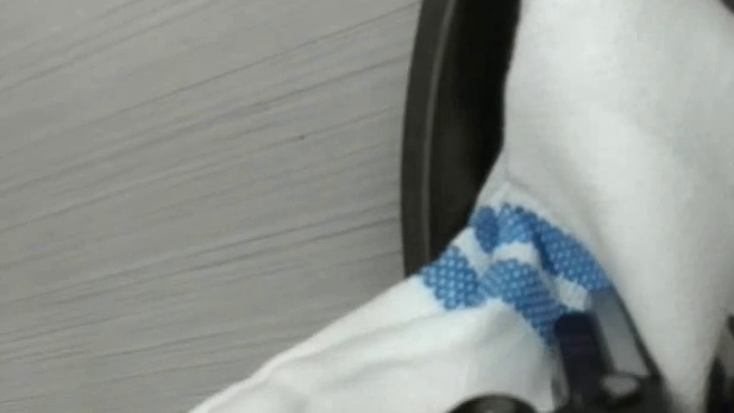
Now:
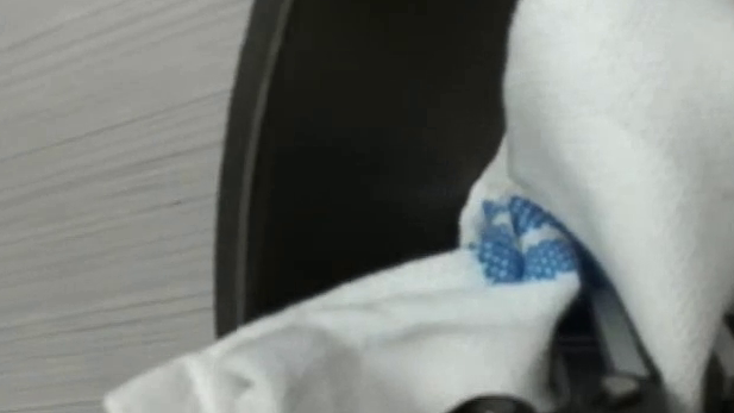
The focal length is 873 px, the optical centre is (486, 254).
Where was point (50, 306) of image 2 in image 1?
[174, 250]
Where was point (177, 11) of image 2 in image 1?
out of view
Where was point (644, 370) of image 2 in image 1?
on the gripper
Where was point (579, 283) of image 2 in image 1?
moved
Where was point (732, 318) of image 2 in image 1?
moved
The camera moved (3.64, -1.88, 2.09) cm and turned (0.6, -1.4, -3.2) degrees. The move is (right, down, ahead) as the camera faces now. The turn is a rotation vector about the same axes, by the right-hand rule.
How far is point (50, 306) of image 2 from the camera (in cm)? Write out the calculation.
Match in image 1: (174, 250)
Lens distortion: small
Corrected for the turn = (174, 250) rotated by (-0.6, 1.4, 3.2) degrees = (198, 242)
Disparity in x = 198 - 50 = 148 px
Pixels from centre = 198 - 486 = -288 px
Depth = (focal length * move right - pixels from centre * move ahead) / disparity = (873 * 3.64 - (-288) * 2.09) / 148 = (3177.72 - (-601.92)) / 148 = 3779.64 / 148 = 25.5 cm
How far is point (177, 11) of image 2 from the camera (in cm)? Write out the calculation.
Match in image 1: out of view, so can't triangulate
Depth by eye ≈ 20.9 cm
